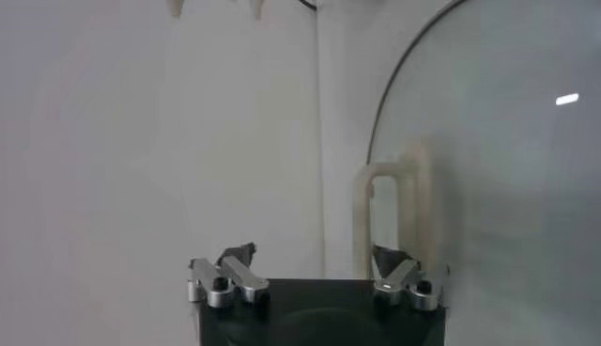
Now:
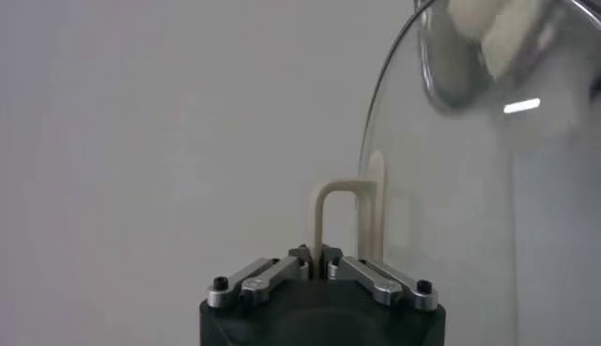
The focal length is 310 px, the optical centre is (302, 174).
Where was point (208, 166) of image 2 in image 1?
out of view
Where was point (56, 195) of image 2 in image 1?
out of view
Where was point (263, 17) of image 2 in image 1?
out of view
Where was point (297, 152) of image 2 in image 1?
[91, 82]
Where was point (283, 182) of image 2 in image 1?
[74, 116]
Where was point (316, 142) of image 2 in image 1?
[114, 71]
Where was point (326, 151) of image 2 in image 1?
[125, 81]
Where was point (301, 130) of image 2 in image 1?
[96, 57]
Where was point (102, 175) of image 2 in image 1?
out of view
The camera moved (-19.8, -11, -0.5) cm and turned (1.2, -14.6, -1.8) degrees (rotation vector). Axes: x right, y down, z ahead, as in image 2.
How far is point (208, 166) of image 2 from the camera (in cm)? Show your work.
Match in image 1: out of view, so can't triangulate
Estimated depth: about 61.6 cm
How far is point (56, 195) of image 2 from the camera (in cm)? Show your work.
Match in image 1: out of view, so can't triangulate
Estimated depth: about 66.5 cm
